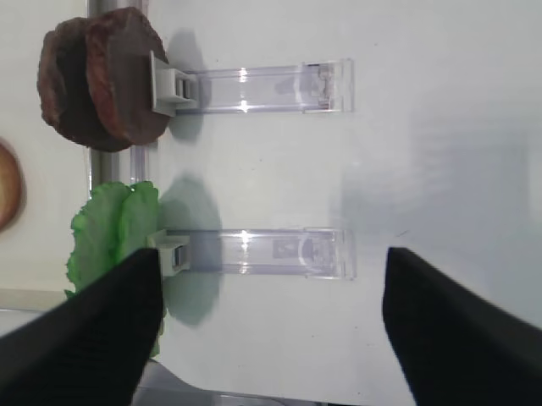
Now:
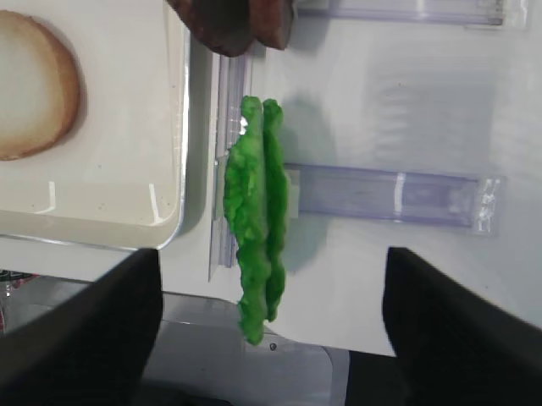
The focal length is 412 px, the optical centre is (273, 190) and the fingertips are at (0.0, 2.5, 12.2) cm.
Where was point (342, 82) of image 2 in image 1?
[217, 161]
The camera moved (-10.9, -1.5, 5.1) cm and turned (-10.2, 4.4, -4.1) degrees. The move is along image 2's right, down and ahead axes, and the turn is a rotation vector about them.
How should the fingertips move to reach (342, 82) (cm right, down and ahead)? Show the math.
Same point in image 1: (217, 161)
Lens distortion: small
Corrected for the turn = (217, 161) rotated by (10.2, -4.4, 4.1) degrees = (187, 79)
Parallax in x = 187 - 342 = -155 px
Pixels from centre = 187 - 273 = -86 px
Depth = (focal length * move right - pixels from centre * move ahead) / parallax = (412 * (-10.9) - (-86) * 5.1) / (-155) = (-4490.8 - (-438.6)) / (-155) = -4052.2 / (-155) = 26.1 cm
Right of the camera = (x - centre x) * depth / focal length = (342 - 273) * 26.1 / 412 = 4.4 cm
Down from the camera = (y - centre y) * depth / focal length = (82 - 190) * 26.1 / 412 = -6.8 cm
From the fingertips = (right, down, depth) - fingertips = (4.4, -6.8, 26.1) - (0.0, 2.5, 12.2) = (4.4, -9.3, 13.9) cm
If I closed now, would that point be between the fingertips? no
